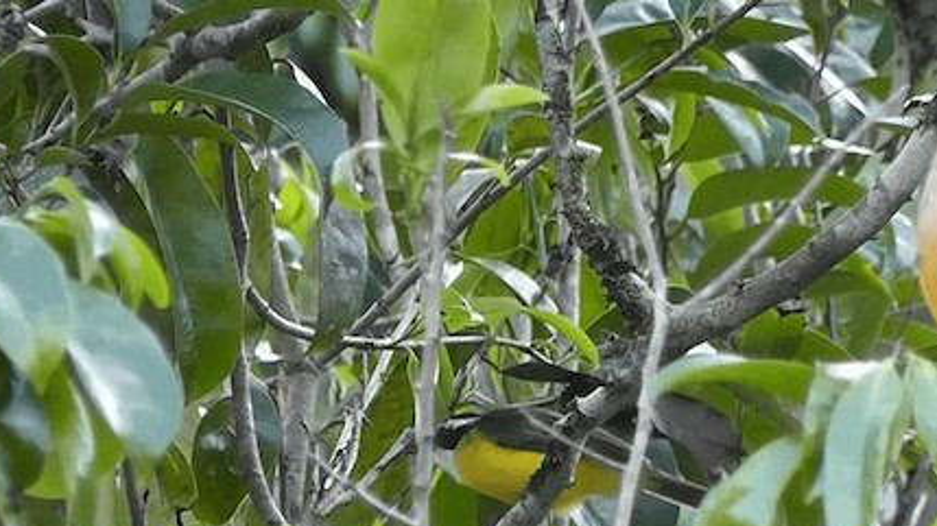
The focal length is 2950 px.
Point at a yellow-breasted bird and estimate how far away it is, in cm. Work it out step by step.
Position in the image: (529, 439)
Edge pixels: (437, 452), (730, 452)
Apparent span = 730 - 437 = 293 px
Physical span ≈ 15.2 cm
Depth = focal length · physical span / apparent span = 2950 · 15.2 / 293 = 153.0 cm
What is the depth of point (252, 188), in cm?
152.7
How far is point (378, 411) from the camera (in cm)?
159.2
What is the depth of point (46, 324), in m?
0.96
